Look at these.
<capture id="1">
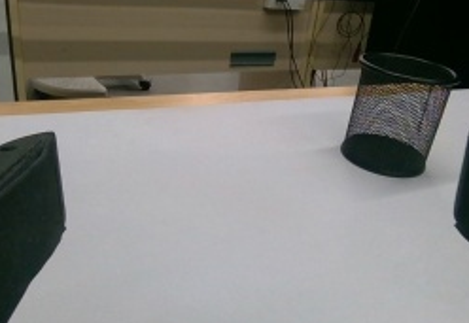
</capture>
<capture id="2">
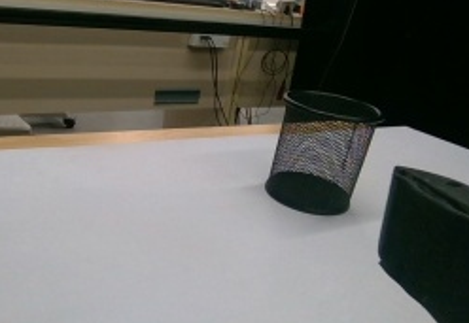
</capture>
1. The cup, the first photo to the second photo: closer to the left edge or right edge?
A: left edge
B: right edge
A
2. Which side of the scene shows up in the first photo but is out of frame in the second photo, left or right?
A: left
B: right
A
